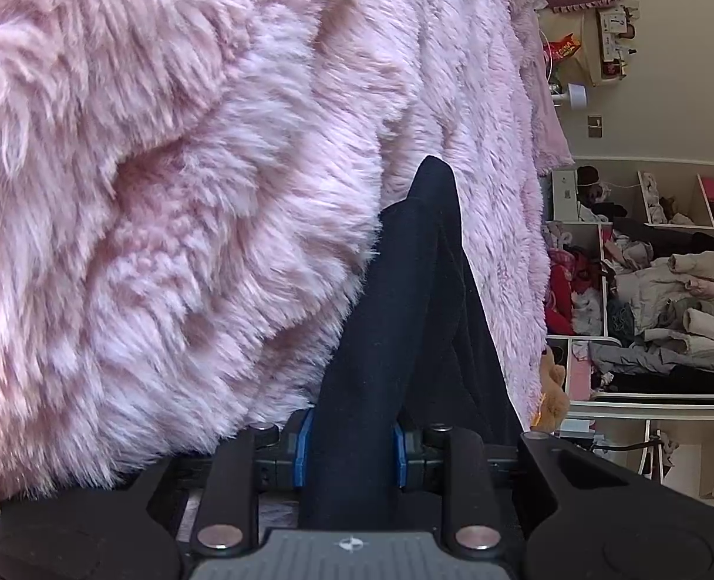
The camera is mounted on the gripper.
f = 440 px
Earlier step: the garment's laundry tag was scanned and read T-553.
If I'm looking through this camera, how far away is the shaggy pink fur bedspread at pixel (143, 178)? ~7.8 centimeters
Find which of pixel (9, 503) and pixel (219, 82) lies farther from the camera. pixel (219, 82)
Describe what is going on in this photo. A black gripper with blue pads has a dark piece of cloth between its jaws, over a fluffy pink cover. In the background, which appears turned sideways, there are shelves filled with clothes and other items.
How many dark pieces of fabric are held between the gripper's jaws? There is one dark piece of fabric between the jaws.
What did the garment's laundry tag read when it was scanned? T-553
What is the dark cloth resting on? A fluffy pink fur cover
camera to pixel (368, 539) distance pls ~6.0 centimeters
